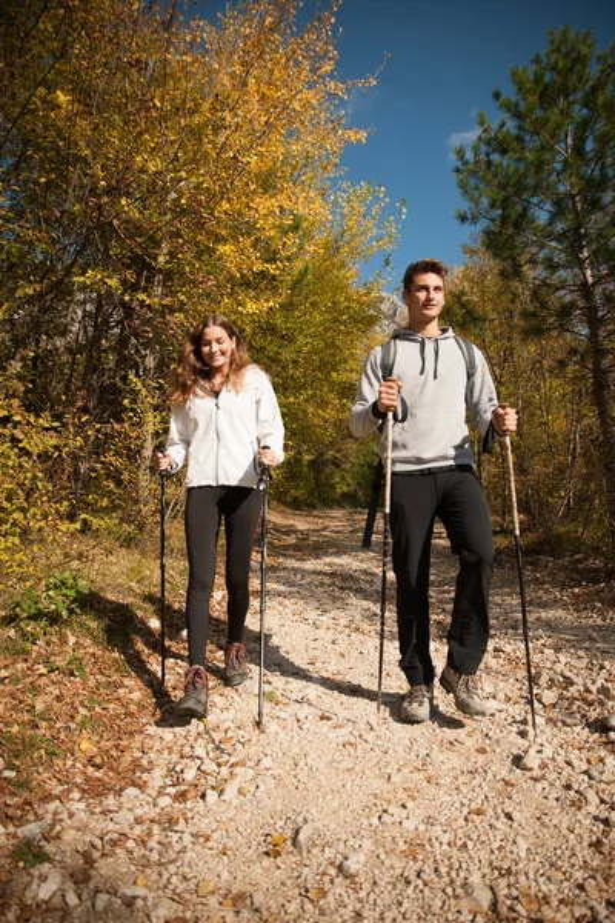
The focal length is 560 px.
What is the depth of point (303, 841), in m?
2.574
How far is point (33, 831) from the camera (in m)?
2.507
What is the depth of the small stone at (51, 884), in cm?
221.4
